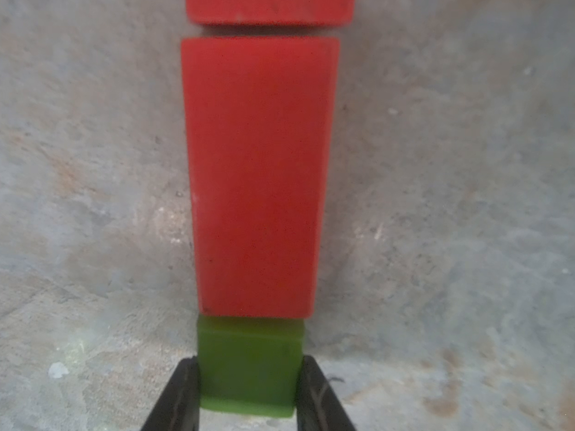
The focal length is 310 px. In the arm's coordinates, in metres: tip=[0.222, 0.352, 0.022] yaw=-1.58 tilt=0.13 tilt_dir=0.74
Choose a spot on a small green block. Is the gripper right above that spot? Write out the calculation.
Small green block: pixel (246, 345)
Where the gripper would land: (248, 367)
Gap right in the picture ≈ 0.000 m
Gap up in the picture ≈ 0.014 m
Picture right, in the arm's axes = (cos(yaw), sin(yaw)) = (cos(-1.58), sin(-1.58)) = (-0.009, -1.000)
Picture up, in the arm's axes = (-sin(yaw), cos(yaw)) = (1.000, -0.009)
Move = gap right × picture right + gap up × picture up = 0.000 × (-0.009, -1.000) + 0.014 × (1.000, -0.009) = (0.014, 0.000) m
Goal = tip + move = (0.222, 0.352) + (0.014, 0.000) = (0.236, 0.352) m
Distance to move = √(0.014² + 0.000²) = 0.014 m
Lined up (within 0.02 m)? 0.014 < 0.02, so yes
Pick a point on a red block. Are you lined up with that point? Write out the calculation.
Red block: pixel (257, 178)
Where the gripper would land: (248, 367)
Gap right in the picture ≈ 0.002 m
Gap up in the picture ≈ 0.061 m
Picture right, in the arm's axes = (cos(yaw), sin(yaw)) = (cos(-1.58), sin(-1.58)) = (-0.009, -1.000)
Picture up, in the arm's axes = (-sin(yaw), cos(yaw)) = (1.000, -0.009)
Move = gap right × picture right + gap up × picture up = 0.002 × (-0.009, -1.000) + 0.061 × (1.000, -0.009) = (0.061, -0.003) m
Goal = tip + move = (0.222, 0.352) + (0.061, -0.003) = (0.283, 0.349) m
Distance to move = √(0.061² + (-0.003)²) = 0.061 m
Lined up (within 0.02 m)? 0.061 ≥ 0.02, so no
